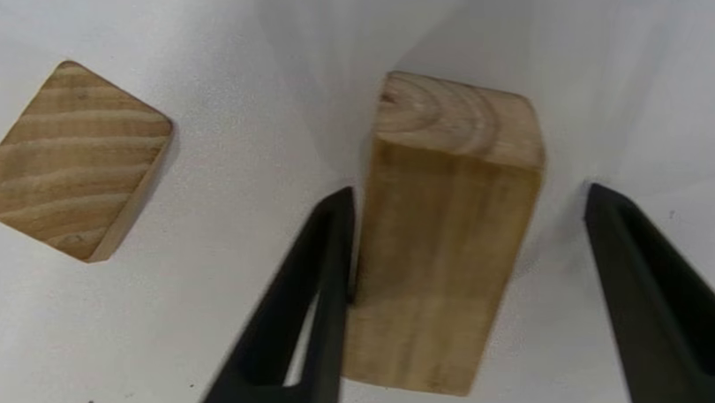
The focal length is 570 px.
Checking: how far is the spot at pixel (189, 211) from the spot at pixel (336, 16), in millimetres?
About 62mm, straight-line.
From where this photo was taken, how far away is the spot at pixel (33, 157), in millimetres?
Somewhere near 124mm.
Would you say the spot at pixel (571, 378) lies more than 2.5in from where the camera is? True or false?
True.
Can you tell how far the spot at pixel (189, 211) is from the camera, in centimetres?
It's about 14.6cm away.
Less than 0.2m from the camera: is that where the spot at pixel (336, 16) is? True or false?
True.
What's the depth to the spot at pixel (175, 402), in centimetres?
About 19.1cm from the camera.
